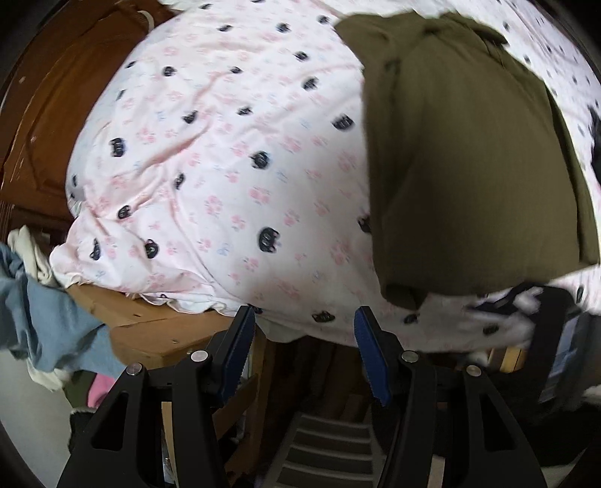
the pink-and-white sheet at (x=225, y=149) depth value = 12.6 inches
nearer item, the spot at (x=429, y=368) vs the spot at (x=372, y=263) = the spot at (x=429, y=368)
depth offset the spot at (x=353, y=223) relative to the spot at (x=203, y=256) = -1.7 inches
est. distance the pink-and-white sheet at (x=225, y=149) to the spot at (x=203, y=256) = 6.6 inches
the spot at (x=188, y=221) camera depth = 12.5 inches
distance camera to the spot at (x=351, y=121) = 10.9 inches
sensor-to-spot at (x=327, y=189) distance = 10.6 inches
